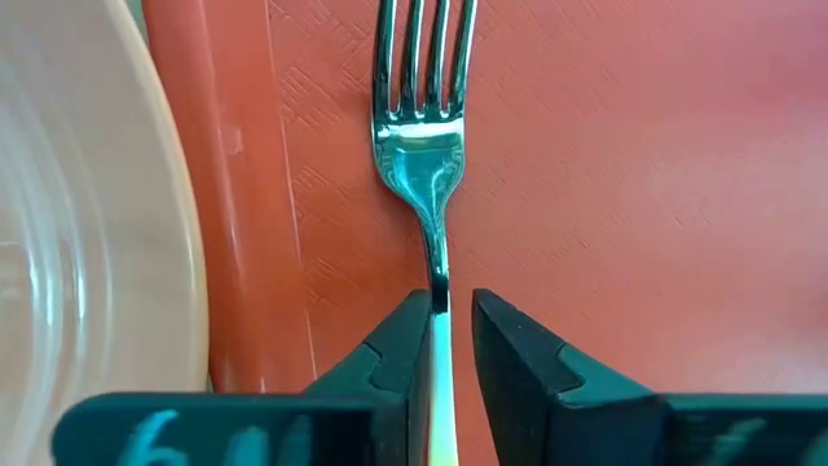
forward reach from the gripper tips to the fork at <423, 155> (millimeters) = 15
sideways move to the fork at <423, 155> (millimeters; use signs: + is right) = -8
